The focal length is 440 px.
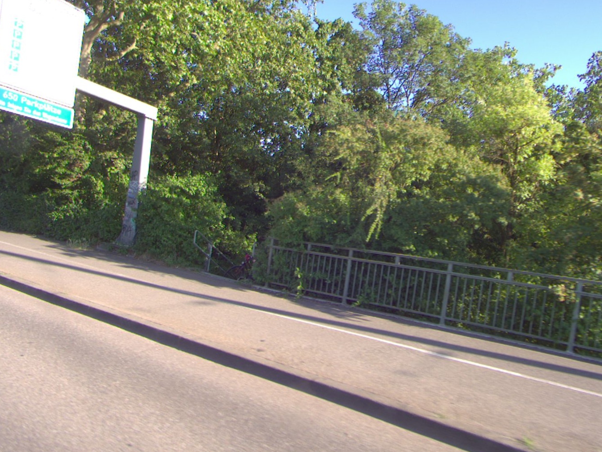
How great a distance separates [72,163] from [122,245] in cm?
472

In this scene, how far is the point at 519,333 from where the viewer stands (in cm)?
751

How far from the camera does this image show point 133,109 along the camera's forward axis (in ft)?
46.3

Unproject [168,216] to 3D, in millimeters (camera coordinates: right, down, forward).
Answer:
(-3774, -253, 13058)

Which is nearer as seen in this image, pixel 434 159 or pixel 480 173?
pixel 480 173

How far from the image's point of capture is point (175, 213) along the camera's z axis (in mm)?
12984

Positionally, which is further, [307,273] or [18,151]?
[18,151]

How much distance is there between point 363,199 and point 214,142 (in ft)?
40.6

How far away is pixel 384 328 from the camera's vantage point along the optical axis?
24.3 ft

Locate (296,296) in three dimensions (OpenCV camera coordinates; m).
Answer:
(-0.10, 1.55, 10.05)

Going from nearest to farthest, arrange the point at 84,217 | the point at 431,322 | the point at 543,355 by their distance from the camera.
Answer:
the point at 543,355 → the point at 431,322 → the point at 84,217

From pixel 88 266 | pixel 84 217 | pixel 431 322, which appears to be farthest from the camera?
pixel 84 217

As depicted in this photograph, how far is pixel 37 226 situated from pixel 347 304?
41.6 ft

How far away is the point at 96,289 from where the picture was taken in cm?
808

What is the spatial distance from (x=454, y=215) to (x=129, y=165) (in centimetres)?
1232

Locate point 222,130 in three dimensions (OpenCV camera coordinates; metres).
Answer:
(-3.02, -3.56, 17.61)

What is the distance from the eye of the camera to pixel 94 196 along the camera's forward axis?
15.5 metres

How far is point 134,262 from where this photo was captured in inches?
509

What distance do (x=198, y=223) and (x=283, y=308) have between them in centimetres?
571

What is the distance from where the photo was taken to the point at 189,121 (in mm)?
17839

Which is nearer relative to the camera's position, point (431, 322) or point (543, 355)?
point (543, 355)

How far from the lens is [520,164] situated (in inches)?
463

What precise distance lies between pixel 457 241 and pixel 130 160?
12311 mm
